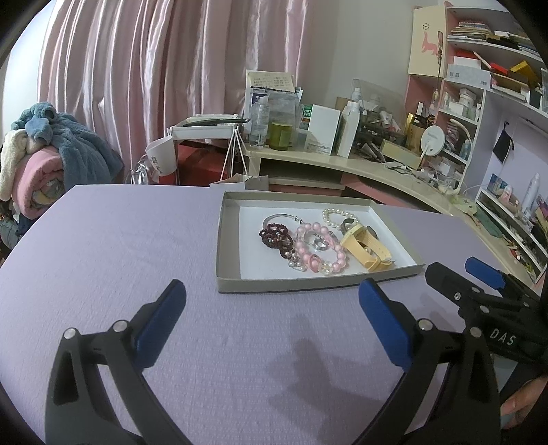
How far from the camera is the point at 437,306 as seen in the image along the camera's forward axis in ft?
0.721

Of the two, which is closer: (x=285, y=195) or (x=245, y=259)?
(x=245, y=259)

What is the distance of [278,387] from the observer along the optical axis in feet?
0.462

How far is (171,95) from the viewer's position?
2.489ft

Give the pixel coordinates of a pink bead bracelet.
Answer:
(320, 252)

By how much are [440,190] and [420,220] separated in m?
0.498

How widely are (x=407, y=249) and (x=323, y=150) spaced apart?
0.578m

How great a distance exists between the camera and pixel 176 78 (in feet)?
2.403

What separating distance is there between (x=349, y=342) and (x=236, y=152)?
0.610 meters

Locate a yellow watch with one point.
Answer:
(366, 248)

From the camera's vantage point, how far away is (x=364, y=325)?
199 mm

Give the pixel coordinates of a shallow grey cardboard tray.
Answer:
(228, 274)

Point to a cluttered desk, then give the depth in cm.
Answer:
(308, 157), 70.4 cm

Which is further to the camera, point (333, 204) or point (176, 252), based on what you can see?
point (333, 204)

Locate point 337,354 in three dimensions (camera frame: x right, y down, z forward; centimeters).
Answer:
(6.2, 12.8, 17.0)

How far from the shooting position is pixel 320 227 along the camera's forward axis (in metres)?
0.312

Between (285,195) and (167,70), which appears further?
(167,70)

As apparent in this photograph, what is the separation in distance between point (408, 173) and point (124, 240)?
105.6 centimetres

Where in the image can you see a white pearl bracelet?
(337, 217)

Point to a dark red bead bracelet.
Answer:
(276, 236)

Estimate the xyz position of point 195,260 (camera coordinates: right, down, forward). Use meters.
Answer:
(-0.099, 0.046, 0.251)

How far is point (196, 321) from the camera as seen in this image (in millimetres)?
185

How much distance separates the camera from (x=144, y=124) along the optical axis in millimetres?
808
